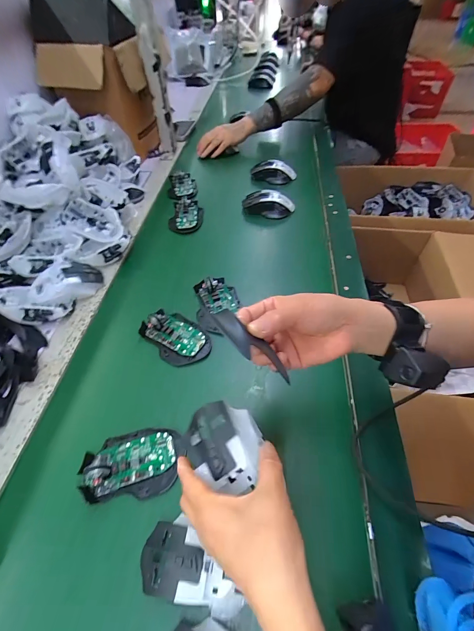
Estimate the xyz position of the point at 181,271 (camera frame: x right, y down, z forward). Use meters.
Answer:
(-0.120, -0.096, 0.647)

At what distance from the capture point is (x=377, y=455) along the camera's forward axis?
13.44 inches

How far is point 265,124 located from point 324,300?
0.791 m

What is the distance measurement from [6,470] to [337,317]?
416mm

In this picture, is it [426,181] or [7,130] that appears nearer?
[7,130]

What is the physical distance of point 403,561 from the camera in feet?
0.920

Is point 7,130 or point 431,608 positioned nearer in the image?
point 431,608

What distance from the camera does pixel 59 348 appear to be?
18.21 inches

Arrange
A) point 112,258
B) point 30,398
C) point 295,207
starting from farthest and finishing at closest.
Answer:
point 295,207 → point 112,258 → point 30,398

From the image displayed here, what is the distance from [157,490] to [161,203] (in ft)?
2.021

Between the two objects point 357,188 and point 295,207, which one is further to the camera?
point 357,188

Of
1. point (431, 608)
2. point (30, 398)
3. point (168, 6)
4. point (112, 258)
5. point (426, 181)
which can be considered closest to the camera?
point (431, 608)

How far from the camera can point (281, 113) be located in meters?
0.837

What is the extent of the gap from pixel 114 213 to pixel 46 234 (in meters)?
0.138

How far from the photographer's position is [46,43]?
2.326 feet

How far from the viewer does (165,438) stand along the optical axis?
14.20 inches

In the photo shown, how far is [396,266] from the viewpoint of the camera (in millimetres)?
866

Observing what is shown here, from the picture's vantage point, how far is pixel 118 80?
72.3 centimetres

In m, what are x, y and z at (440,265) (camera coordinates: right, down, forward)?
(0.571, -0.141, 0.836)

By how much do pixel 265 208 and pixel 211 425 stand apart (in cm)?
49.8

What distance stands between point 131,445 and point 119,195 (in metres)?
0.545

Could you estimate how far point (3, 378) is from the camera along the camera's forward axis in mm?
425

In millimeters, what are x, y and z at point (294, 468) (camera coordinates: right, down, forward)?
(82, 220, 428)
